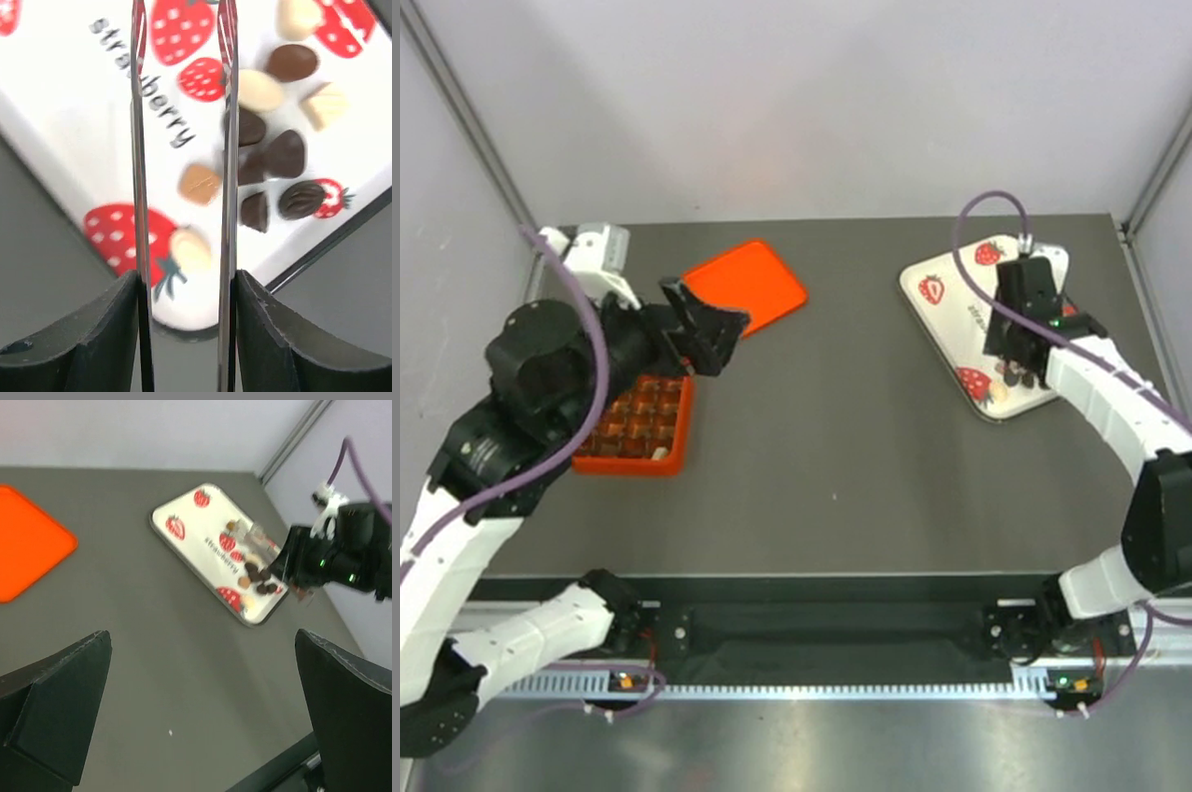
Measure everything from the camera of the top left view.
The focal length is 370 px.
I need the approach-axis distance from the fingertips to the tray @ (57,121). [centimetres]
14.4 centimetres

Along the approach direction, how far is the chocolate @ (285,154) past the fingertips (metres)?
0.122 metres

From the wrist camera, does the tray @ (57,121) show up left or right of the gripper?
left

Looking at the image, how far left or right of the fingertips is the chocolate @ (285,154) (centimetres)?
6.7 centimetres to the right

